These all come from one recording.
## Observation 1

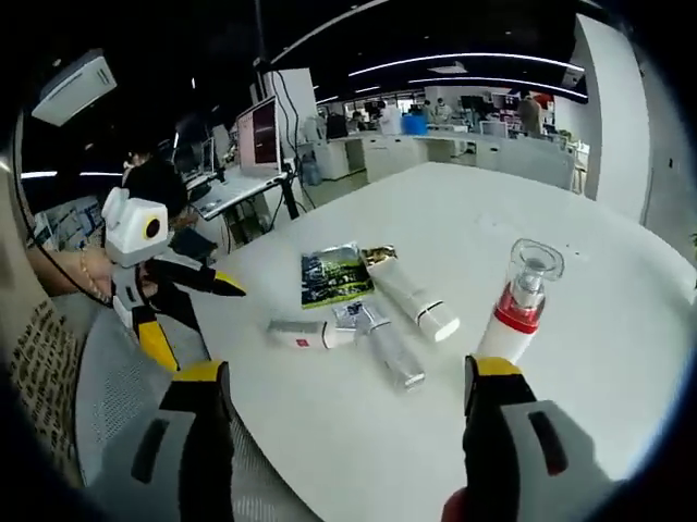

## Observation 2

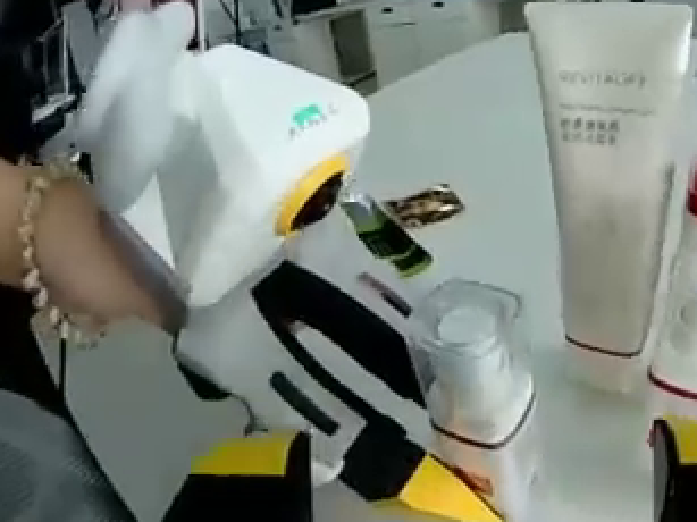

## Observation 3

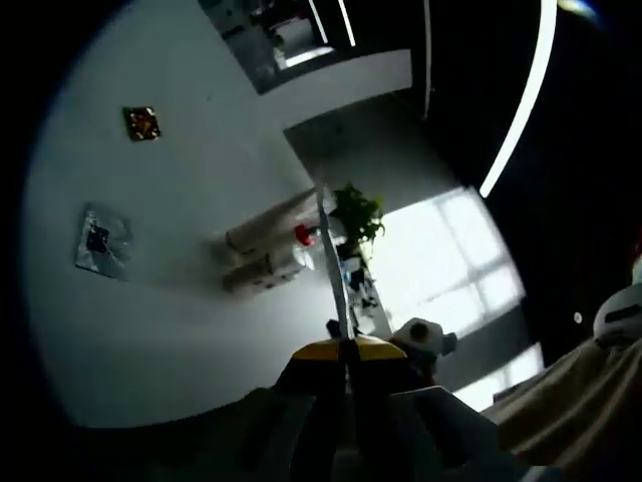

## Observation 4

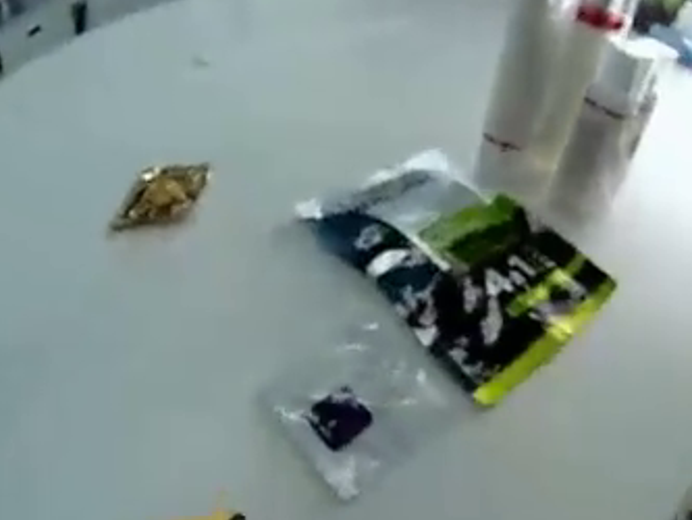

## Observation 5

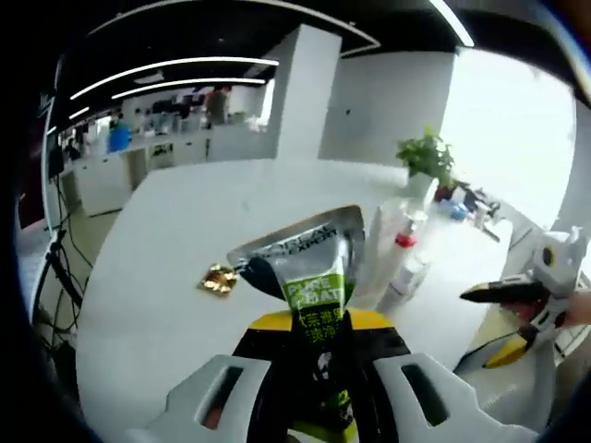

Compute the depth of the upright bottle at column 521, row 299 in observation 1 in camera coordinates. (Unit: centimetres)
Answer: 11.4 cm
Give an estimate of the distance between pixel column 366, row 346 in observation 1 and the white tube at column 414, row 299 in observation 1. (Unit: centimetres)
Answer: 8.5 cm
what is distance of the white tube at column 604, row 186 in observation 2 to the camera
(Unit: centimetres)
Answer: 15.5 cm
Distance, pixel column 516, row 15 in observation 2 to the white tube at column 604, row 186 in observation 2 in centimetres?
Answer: 289.0 cm
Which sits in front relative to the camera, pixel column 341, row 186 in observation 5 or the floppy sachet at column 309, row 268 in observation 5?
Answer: the floppy sachet at column 309, row 268 in observation 5
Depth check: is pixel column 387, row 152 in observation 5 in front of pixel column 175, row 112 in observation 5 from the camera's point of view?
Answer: yep
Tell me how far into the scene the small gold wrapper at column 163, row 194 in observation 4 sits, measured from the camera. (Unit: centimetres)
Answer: 28.4 cm
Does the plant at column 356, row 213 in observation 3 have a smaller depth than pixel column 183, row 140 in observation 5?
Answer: yep
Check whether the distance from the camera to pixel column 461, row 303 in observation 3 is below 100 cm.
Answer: nope
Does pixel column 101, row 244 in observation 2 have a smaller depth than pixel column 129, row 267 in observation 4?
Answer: yep
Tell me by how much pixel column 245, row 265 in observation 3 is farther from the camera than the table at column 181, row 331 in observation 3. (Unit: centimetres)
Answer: 10.7 cm
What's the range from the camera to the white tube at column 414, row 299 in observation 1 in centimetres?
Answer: 28.4 cm
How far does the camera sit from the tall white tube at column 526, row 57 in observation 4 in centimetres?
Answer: 21.6 cm
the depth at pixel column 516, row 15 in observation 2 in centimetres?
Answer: 248.8 cm
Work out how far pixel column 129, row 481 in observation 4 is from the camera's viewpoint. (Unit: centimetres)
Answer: 15.5 cm
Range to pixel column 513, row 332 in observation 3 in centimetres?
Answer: 171.6 cm
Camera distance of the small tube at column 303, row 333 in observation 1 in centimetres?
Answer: 26.7 cm
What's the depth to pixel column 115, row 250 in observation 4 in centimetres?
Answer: 25.2 cm
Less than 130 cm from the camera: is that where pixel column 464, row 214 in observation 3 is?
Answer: nope
